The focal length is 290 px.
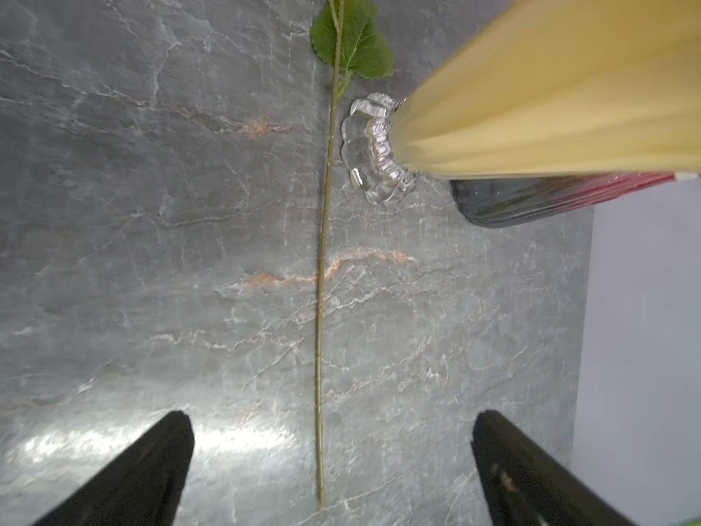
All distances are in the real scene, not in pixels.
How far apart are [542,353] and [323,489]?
0.411m

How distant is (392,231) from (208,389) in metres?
0.195

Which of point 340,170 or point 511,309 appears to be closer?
point 340,170

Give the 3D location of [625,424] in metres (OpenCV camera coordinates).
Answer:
(0.466, 0.259, 0.547)

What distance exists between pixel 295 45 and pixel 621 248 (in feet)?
2.262

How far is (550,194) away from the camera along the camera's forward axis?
0.289 metres

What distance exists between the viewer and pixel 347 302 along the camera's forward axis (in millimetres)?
252

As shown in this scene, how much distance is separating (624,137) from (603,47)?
0.036 meters

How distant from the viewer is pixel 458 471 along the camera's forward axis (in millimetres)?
354

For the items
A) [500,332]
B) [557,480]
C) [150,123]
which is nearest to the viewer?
[557,480]

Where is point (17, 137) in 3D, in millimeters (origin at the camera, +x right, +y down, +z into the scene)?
(-161, -57, 129)

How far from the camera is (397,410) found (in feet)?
0.956

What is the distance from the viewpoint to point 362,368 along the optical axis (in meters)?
0.263

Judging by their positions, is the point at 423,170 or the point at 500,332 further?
the point at 500,332

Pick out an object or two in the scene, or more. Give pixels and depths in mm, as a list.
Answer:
- loose flower (320, 291): 231 mm

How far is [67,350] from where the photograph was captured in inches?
5.57

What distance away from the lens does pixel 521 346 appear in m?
0.446

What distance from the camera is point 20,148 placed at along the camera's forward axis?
12.9cm
